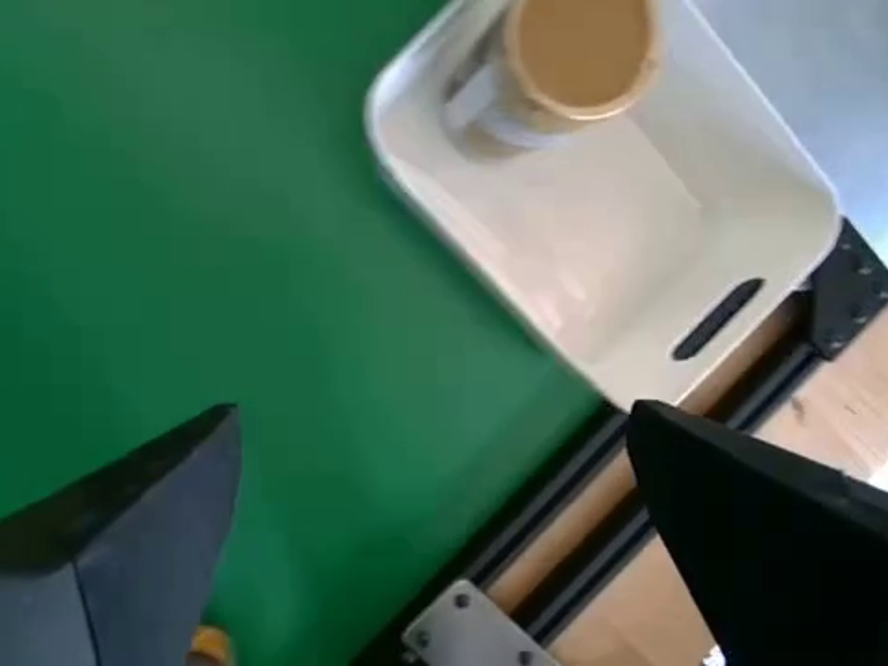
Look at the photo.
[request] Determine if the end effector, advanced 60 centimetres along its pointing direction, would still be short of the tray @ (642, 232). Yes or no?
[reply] no
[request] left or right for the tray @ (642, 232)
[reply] Right, as far as I can tell.
